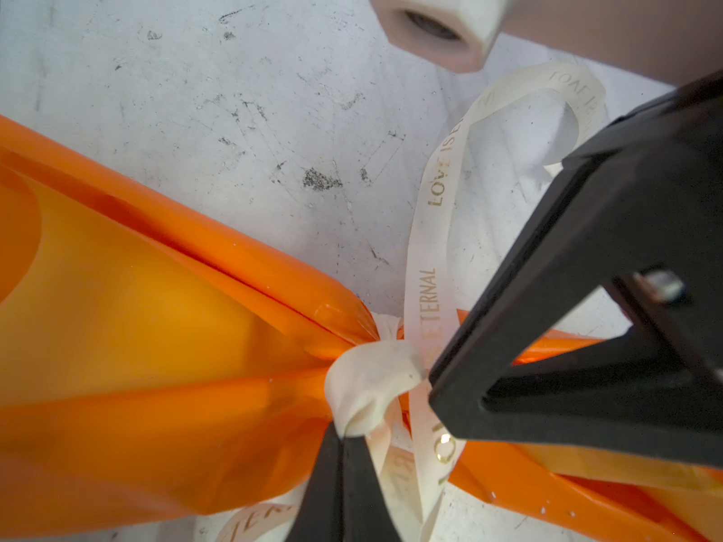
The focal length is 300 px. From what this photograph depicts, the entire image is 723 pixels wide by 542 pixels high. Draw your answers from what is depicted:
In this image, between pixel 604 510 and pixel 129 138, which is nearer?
pixel 604 510

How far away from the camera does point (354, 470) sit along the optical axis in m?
0.074

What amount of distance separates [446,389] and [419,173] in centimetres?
16.9

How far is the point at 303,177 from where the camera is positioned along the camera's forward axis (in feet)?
0.695

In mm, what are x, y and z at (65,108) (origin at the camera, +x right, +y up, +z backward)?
(-203, 104, -197)

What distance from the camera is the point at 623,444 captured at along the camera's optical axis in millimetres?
77

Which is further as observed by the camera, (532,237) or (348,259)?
(348,259)

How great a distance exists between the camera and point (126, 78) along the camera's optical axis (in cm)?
21.1

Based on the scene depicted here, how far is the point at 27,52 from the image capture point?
0.670ft

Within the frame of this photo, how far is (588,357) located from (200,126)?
24.6 centimetres

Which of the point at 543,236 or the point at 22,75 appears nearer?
the point at 543,236

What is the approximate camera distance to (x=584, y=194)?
0.241ft

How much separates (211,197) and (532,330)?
0.194m

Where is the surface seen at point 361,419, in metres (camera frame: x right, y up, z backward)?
(0.000, -0.039, -0.087)

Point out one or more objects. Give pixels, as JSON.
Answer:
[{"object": "cream lettered ribbon", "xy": [429, 281]}]

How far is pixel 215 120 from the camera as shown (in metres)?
0.213

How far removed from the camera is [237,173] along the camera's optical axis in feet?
0.670

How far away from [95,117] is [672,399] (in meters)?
0.310
